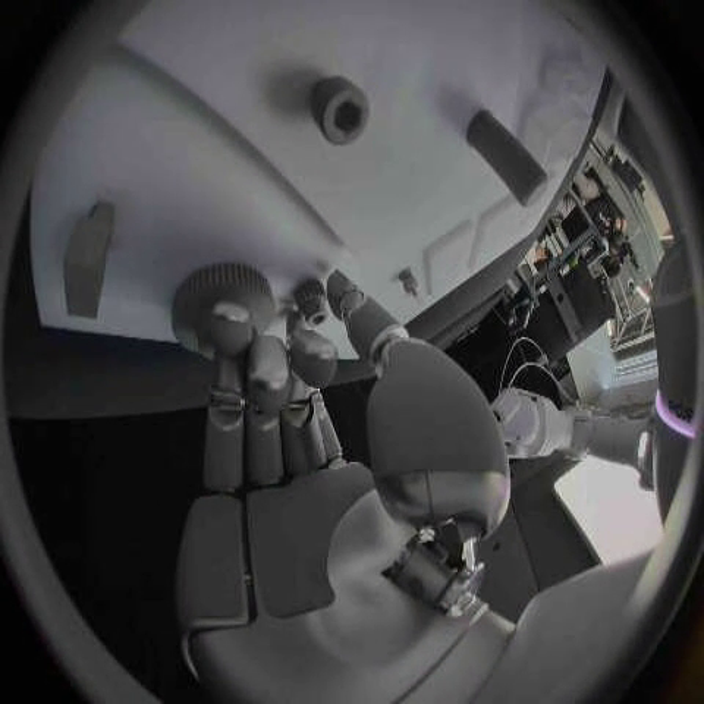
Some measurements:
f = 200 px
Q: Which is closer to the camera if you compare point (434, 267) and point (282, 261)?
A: point (282, 261)
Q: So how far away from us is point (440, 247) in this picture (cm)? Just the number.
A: 15.1
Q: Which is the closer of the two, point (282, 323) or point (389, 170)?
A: point (389, 170)
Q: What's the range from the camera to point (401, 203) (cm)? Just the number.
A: 8.9
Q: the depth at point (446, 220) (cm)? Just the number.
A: 12.7
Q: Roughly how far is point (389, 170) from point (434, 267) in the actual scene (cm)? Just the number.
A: 12.9
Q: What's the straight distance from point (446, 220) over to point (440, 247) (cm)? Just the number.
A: 2.6
